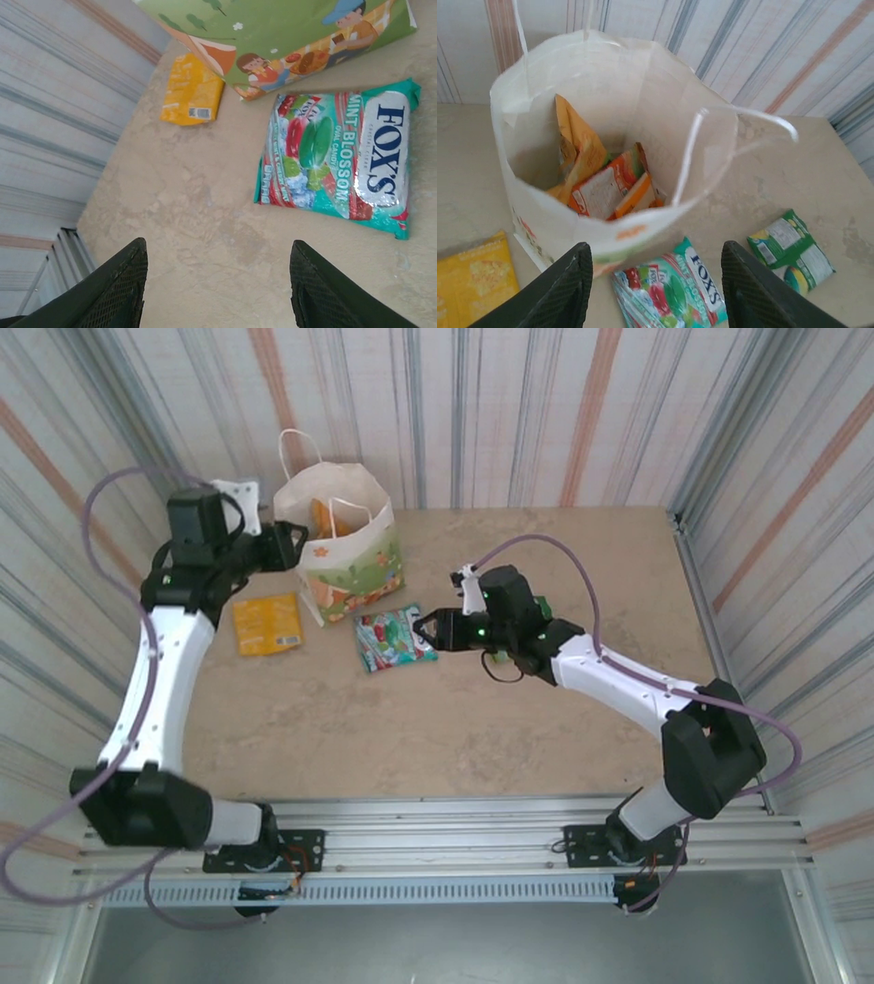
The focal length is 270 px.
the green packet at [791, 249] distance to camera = 18.8 in
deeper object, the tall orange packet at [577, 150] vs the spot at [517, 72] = The tall orange packet at [577, 150]
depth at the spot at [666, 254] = 16.0 in
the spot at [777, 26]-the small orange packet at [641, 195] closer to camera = The small orange packet at [641, 195]
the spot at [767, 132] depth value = 27.1 in
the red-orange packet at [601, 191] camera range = 13.7 in
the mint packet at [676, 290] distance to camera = 14.7 in
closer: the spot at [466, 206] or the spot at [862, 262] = The spot at [466, 206]
